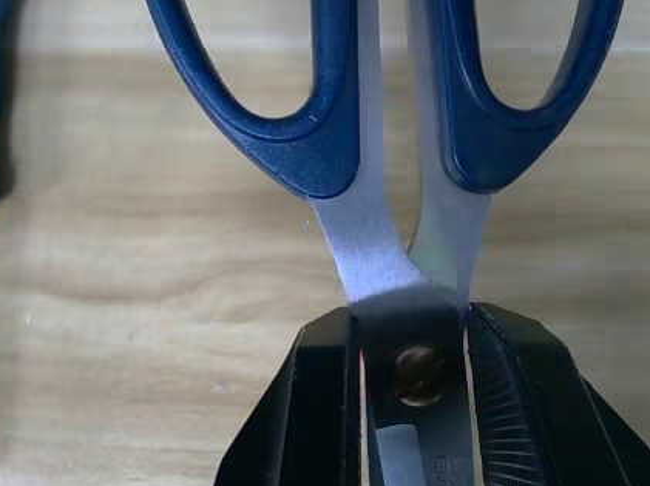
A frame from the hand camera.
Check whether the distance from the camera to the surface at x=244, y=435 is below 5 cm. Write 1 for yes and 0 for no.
0
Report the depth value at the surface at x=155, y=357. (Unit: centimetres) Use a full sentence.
The camera is separated from the surface at x=155, y=357 by 15.8 cm.
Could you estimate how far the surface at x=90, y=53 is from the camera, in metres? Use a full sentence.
Relative to the camera, the surface at x=90, y=53 sits at a depth of 0.177 m.
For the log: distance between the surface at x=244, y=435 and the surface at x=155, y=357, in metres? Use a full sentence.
The estimated distance from the surface at x=155, y=357 to the surface at x=244, y=435 is 0.095 m.
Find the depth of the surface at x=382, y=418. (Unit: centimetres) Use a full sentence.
From the viewpoint of this photo, the surface at x=382, y=418 is 9.6 cm away.
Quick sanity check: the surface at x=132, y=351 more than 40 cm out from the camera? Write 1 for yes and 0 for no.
0
